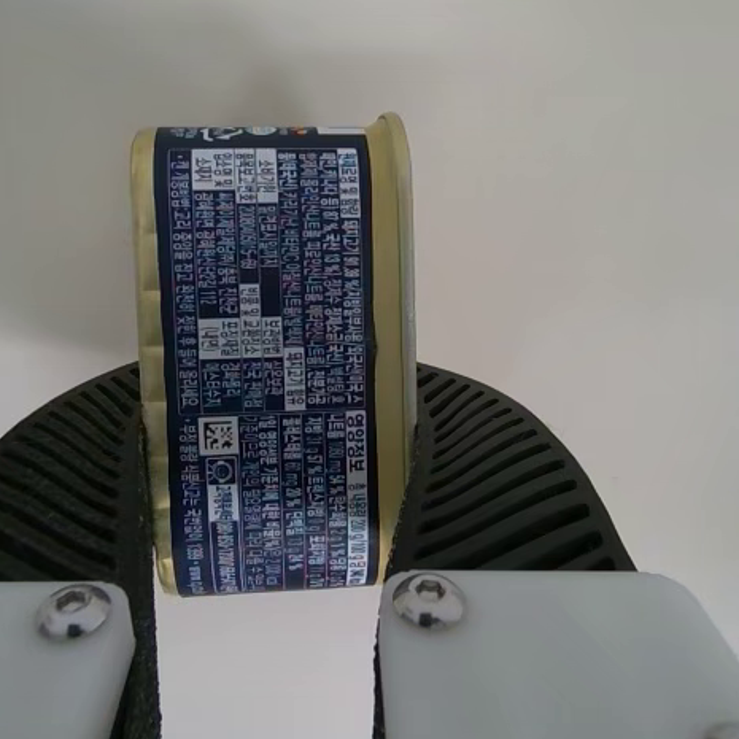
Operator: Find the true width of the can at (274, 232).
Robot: ~4.5 centimetres.
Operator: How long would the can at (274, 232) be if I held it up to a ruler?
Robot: ~7.8 centimetres.
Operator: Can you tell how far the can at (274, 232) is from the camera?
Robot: ~10.1 centimetres.
